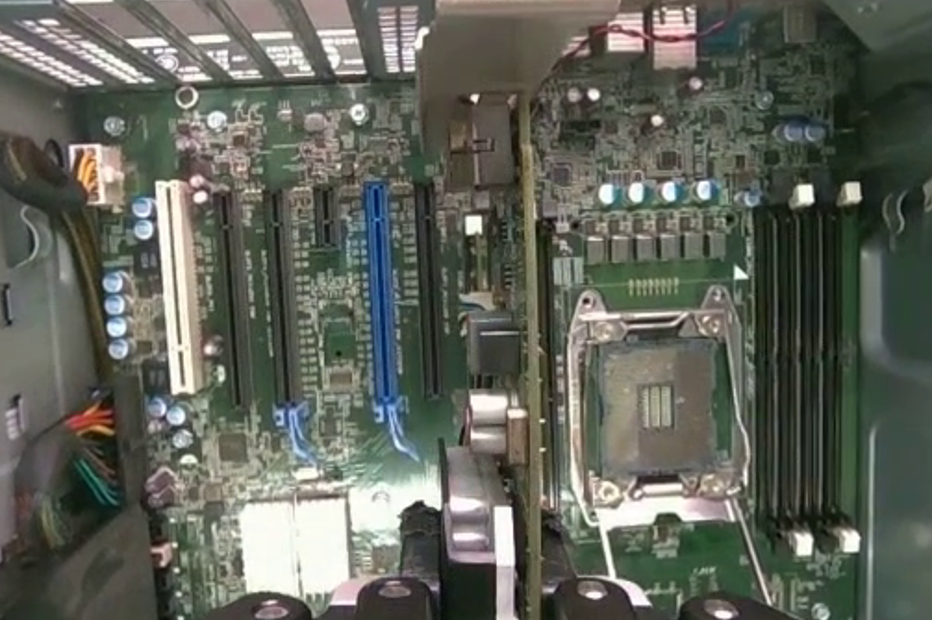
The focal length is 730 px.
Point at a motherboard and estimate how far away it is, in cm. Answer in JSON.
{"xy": [315, 295], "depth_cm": 30.6}
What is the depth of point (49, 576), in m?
0.220
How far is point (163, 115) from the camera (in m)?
0.298
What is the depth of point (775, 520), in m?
0.316
